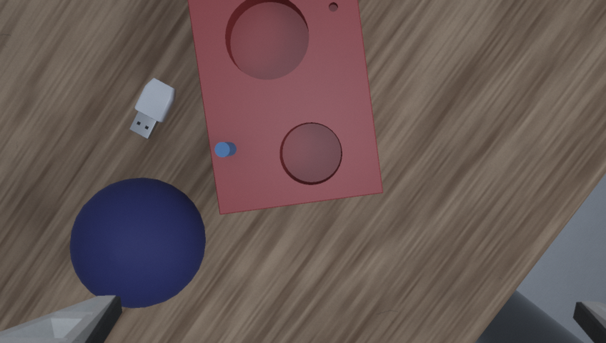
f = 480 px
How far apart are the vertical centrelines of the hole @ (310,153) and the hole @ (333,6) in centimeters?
6.9 centimetres

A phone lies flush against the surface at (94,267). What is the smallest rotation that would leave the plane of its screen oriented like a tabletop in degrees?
21 degrees

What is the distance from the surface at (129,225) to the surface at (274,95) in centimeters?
9.0 centimetres

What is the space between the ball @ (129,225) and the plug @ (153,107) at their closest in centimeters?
2.8 centimetres

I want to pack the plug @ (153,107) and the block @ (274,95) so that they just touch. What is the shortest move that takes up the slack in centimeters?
2.5 centimetres

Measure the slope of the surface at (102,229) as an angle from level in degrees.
23 degrees

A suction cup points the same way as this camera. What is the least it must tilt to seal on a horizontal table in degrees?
4 degrees

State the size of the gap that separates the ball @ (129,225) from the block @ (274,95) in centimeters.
1.5 centimetres

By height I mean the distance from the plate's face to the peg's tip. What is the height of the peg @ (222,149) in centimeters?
1.7 centimetres

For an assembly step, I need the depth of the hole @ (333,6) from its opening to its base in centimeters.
0.4 centimetres

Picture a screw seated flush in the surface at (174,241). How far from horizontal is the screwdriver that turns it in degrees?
40 degrees

